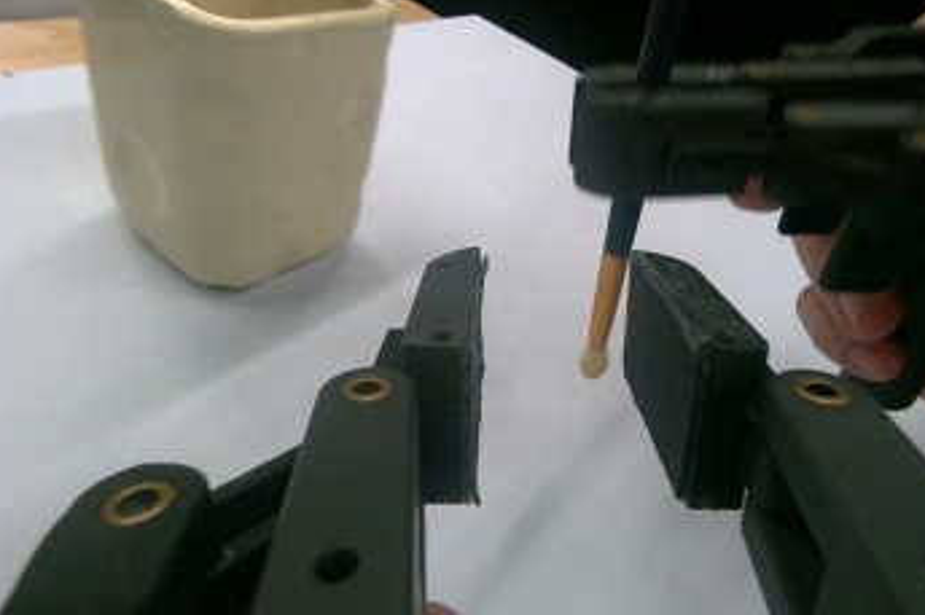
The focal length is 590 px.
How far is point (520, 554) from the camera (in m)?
0.19
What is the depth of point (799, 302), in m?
0.20
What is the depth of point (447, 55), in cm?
47.4
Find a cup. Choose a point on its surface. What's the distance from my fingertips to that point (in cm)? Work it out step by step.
Where the fingertips would meet: at (549, 303), depth: about 11.2 cm
Cup: at (237, 55), depth: about 16.4 cm
Ahead = object depth - fingertip depth = 16.4 - 11.2 = 5.2 cm
Right of the fingertips: about -8.3 cm
Down from the fingertips: about -6.9 cm
Total distance = sqrt(ahead^2 + right^2 + down^2) = sqrt(5.2^2 + (-8.3)^2 + (-6.9)^2) = 12.0 cm
